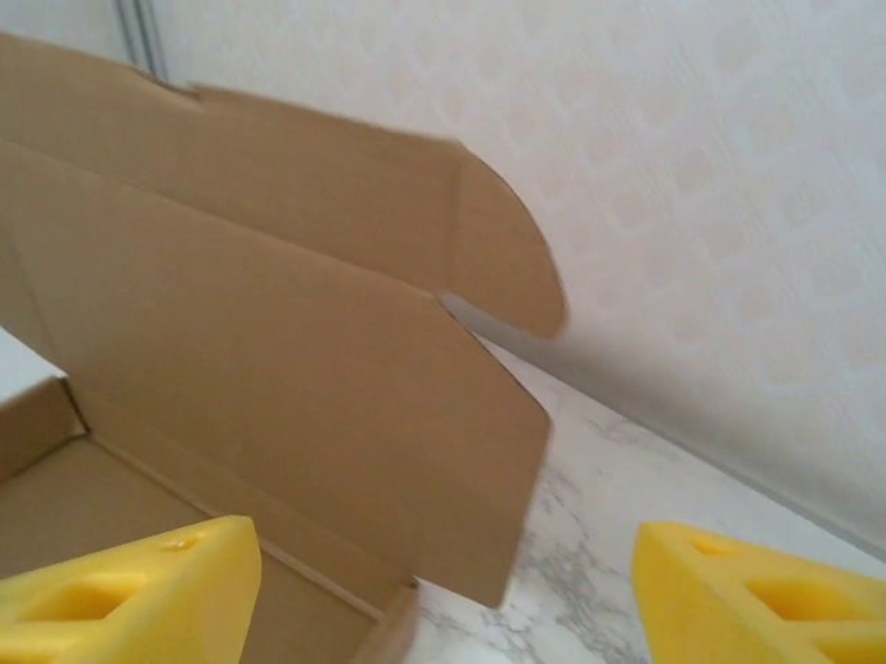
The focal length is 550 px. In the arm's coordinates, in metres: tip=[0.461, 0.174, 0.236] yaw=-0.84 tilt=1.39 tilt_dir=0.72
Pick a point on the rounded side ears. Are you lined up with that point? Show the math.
Rounded side ears: pixel (505, 256)
Going straight down, the gripper lands: below the image
Offset right in the image ~ 0.014 m
Offset up in the image ~ 0.077 m
Image right, in the arm's axes = (cos(yaw), sin(yaw)) = (cos(-0.84), sin(-0.84)) = (0.667, -0.745)
Image up, in the arm's axes = (-sin(yaw), cos(yaw)) = (0.745, 0.667)
Move = offset right * image right + offset up * image up = 0.014 * (0.667, -0.745) + 0.077 * (0.745, 0.667) = (0.067, 0.041) m
Target = tip + move = (0.461, 0.174) + (0.067, 0.041) = (0.528, 0.215) m
Distance to move = sqrt(0.067**2 + 0.041**2) = 0.079 m
Lined up (within 0.02 m)? 0.079 >= 0.02, so no
